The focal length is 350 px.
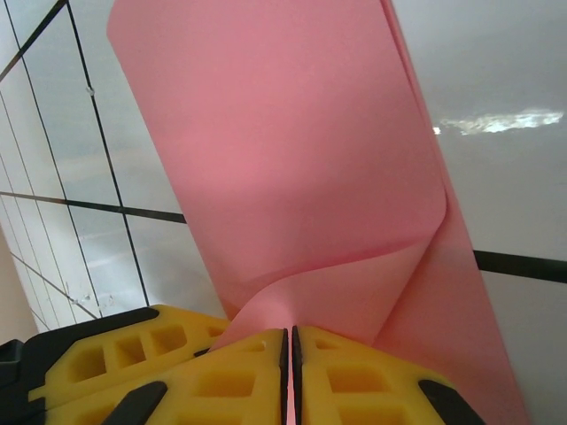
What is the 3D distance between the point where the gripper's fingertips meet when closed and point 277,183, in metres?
0.04

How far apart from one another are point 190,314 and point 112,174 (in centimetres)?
9.6

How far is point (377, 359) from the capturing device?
0.231ft

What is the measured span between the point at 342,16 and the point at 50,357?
0.394 ft

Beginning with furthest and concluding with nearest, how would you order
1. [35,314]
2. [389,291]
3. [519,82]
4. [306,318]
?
[35,314] > [306,318] > [389,291] > [519,82]

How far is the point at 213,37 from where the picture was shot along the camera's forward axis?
0.10 metres

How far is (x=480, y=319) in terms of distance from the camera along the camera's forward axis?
7.0cm

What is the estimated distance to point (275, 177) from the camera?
0.323ft

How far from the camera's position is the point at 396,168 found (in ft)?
0.24

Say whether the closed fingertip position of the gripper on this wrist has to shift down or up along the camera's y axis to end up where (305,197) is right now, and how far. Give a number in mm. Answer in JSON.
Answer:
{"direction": "up", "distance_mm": 40}

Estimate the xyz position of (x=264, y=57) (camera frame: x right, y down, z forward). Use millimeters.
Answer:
(-5, -40, 88)

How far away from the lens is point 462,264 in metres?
0.07

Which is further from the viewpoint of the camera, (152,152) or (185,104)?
(152,152)

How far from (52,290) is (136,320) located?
0.35 m

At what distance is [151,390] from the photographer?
0.200ft

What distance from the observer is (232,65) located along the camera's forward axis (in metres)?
0.10

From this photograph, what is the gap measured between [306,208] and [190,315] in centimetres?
6.1

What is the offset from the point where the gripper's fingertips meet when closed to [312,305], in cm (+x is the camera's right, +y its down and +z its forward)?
(0.6, -0.9, 0.7)

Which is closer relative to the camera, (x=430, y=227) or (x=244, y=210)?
(x=430, y=227)

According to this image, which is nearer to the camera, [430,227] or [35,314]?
[430,227]

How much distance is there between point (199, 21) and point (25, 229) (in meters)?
0.41

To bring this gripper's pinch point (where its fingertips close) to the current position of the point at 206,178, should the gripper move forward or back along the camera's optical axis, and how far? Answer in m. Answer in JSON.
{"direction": "forward", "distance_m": 0.028}

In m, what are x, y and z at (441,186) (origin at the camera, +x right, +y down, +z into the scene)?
(0.031, -0.006, 0.067)

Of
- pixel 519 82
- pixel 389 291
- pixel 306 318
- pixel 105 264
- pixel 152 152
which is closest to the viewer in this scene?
pixel 519 82

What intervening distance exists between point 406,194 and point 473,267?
19 mm

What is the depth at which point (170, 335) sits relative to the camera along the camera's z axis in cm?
11.8

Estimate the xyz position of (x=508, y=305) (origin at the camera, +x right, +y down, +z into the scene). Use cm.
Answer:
(4.2, 1.7, 6.5)
